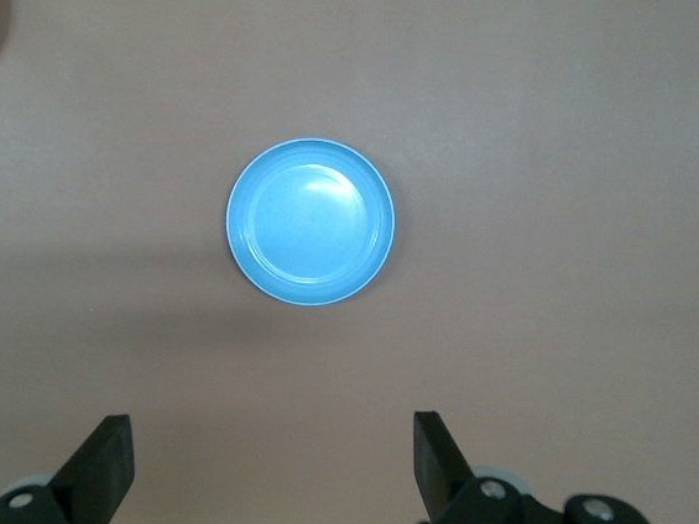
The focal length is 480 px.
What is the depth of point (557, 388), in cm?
59.9
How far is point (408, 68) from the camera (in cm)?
56.0
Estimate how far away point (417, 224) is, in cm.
58.1
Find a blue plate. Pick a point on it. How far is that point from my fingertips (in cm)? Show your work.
Where the fingertips would meet: pixel (274, 419), depth: about 16.4 cm
Blue plate: pixel (309, 213), depth: about 57.8 cm
Forward = object depth - fingertip depth = 57.8 - 16.4 = 41.4 cm
Right of the fingertips: about 1.6 cm
Down from the fingertips: about -9.9 cm
Distance = sqrt(forward^2 + right^2 + down^2) = sqrt(41.4^2 + 1.6^2 + (-9.9)^2) = 42.6 cm
